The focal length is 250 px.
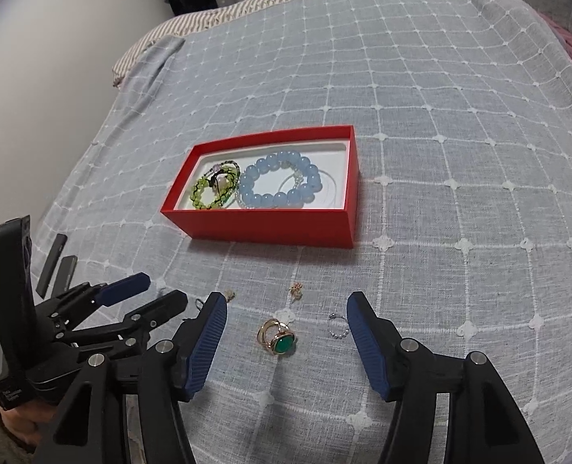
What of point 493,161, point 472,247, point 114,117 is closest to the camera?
point 472,247

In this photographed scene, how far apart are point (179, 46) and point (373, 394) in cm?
111.7

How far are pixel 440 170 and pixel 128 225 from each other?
0.42 m

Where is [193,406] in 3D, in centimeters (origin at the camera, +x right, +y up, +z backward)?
(-7.9, -14.9, -16.2)

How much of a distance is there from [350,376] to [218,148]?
25.5cm

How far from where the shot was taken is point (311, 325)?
180mm

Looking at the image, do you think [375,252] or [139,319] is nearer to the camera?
[139,319]

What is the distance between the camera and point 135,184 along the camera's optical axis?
38.6cm

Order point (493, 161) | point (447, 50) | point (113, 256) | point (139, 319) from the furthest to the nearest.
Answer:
point (447, 50), point (113, 256), point (493, 161), point (139, 319)

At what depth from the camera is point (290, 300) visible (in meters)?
0.20

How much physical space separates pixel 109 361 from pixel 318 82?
1.492 feet

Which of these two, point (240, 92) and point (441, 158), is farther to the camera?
point (240, 92)

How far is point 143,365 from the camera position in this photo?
0.207 feet

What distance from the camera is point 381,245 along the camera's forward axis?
195 mm

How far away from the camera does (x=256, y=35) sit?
0.60m

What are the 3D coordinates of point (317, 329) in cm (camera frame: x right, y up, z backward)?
(2.4, -7.4, -17.6)

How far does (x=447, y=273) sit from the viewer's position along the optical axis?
0.533 feet

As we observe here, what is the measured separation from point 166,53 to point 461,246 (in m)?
1.06

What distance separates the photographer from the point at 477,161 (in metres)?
0.20

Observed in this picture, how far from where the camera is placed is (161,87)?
0.67 meters

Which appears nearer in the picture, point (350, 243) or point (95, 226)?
point (350, 243)

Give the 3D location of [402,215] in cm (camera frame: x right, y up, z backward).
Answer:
(10.3, 1.5, -20.2)

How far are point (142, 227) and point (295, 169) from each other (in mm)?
233
